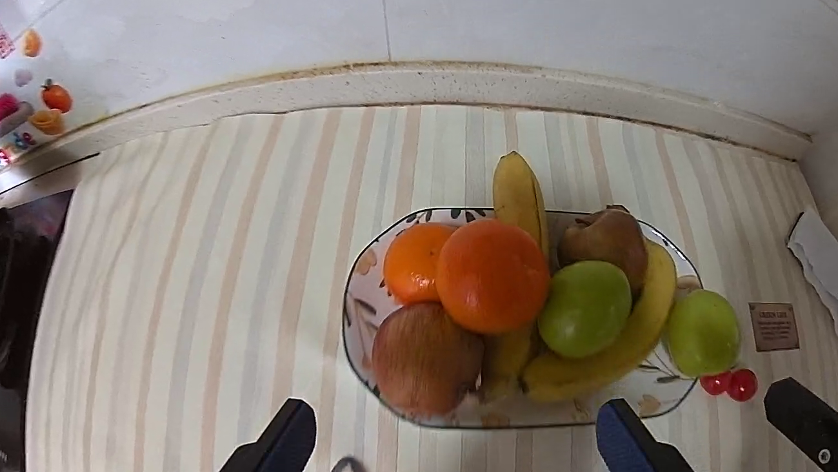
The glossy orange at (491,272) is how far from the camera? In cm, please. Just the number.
19.9

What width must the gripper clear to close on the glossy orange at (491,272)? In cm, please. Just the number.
6.1

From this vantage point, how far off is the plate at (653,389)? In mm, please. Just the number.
263

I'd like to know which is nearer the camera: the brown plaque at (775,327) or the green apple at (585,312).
green apple

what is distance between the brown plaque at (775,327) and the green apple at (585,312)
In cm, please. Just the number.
26.0

